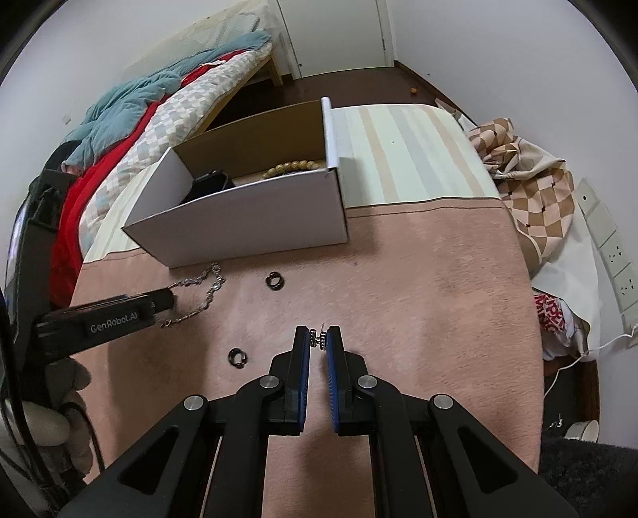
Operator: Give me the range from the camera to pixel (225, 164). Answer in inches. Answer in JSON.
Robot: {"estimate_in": 9.4}
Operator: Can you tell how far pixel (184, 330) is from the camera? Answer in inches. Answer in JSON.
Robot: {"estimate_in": 6.8}
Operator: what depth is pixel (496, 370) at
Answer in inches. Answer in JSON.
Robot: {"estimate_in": 4.5}
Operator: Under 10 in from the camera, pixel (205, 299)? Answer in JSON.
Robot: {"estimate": true}
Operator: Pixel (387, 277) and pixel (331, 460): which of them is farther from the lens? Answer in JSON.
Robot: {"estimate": "pixel (387, 277)"}
